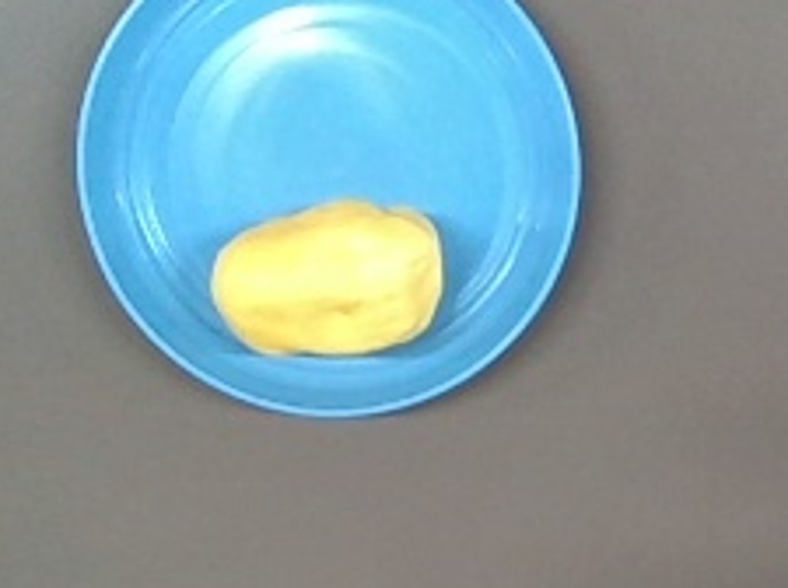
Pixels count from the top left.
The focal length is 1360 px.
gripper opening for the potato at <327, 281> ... 6 cm
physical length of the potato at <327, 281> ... 9 cm
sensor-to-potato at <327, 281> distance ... 52 cm
